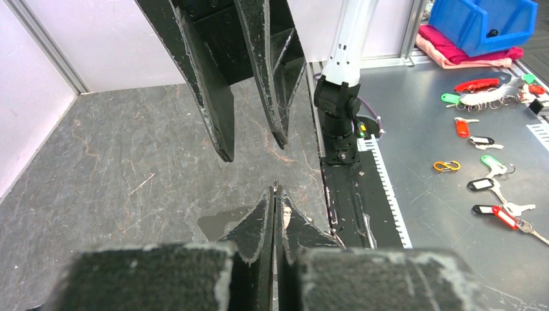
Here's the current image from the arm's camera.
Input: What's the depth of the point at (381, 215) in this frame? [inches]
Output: The camera is 20.0 inches from the point at (381, 215).
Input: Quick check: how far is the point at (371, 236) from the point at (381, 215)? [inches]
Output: About 1.9 inches, straight-line.
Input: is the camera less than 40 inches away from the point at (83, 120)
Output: yes
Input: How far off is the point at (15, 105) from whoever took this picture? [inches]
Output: It's roughly 27.1 inches from the lens.
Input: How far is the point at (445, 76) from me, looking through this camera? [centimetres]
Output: The point at (445, 76) sits about 75.9 centimetres away.
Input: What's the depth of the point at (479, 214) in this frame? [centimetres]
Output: Roughly 49.3 centimetres.
